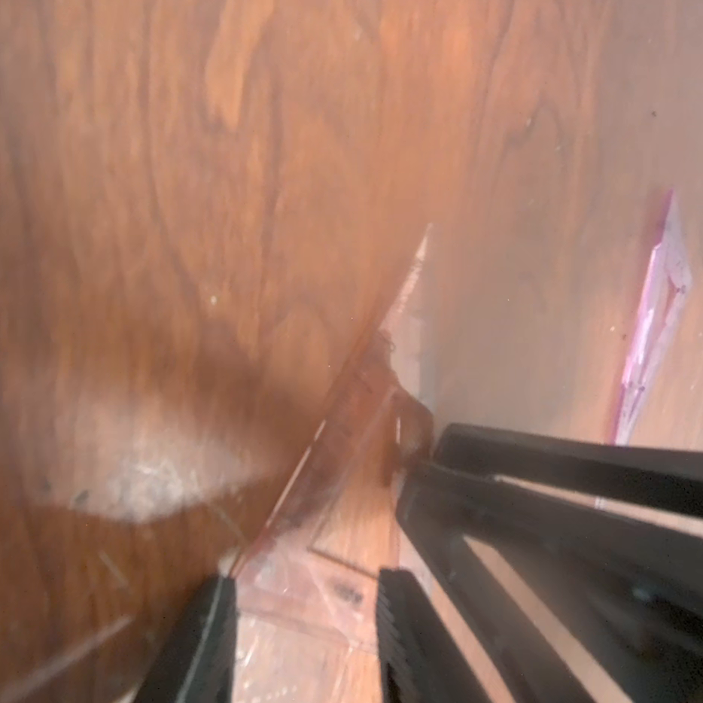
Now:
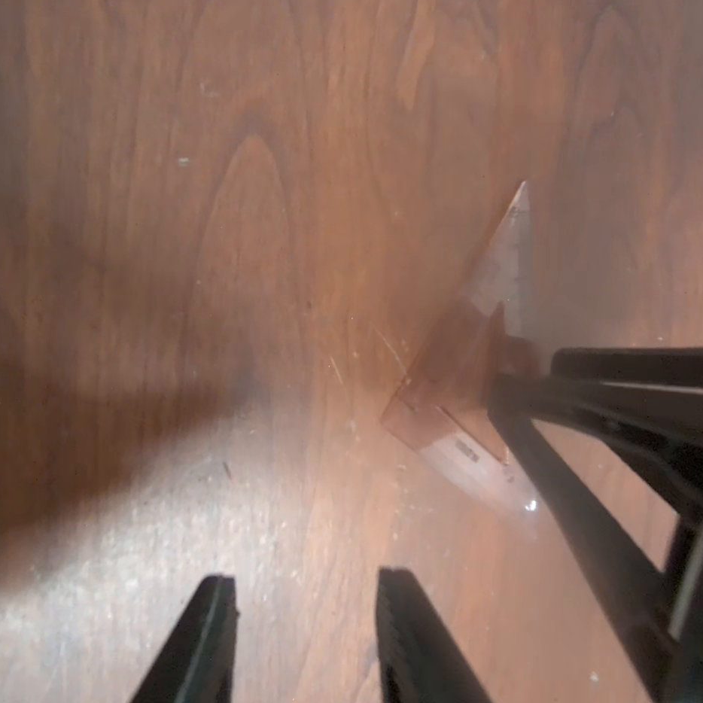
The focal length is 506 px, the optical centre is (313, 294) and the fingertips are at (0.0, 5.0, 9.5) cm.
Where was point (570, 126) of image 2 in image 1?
[478, 141]
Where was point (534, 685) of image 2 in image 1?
out of view
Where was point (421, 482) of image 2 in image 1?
[279, 656]
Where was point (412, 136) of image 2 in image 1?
[237, 169]
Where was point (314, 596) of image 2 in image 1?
out of view
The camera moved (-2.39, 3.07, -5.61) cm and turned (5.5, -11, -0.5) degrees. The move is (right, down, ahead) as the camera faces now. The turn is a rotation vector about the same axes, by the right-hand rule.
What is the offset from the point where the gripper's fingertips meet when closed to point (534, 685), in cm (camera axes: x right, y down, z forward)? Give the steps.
Match in image 1: out of view, so can't triangulate
Depth by eye ≈ 19.6 cm
Right of the camera ≈ 8.6 cm
Down from the camera ≈ 14.2 cm
Offset = (right, down, depth) - fingertips = (8.6, 14.2, 19.6) - (0.0, 5.0, 9.5) = (8.6, 9.2, 10.1) cm
Between the fingers? no
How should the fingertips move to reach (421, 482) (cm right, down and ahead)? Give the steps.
Match in image 1: (279, 656)
Lens distortion: small
With the camera's turn undone = (279, 656) rotated by (-5.5, 11, 0.5) degrees = (374, 737)
Shift in y = 737 - 482 = 255 px
Pixels from centre = 737 - 294 = 443 px
Depth = (focal length · move down - pixels from centre · move ahead) / shift = (506 · 3.07 - 443 · (-5.61)) / 255 = (1553.42 - (-2485.23)) / 255 = 4038.65 / 255 = 15.8 cm
Right of the camera ≈ 3.4 cm
Down from the camera ≈ 5.5 cm
Offset = (right, down, depth) - fingertips = (3.4, 5.5, 15.8) - (0.0, 5.0, 9.5) = (3.4, 0.5, 6.3) cm
Between the fingers? no
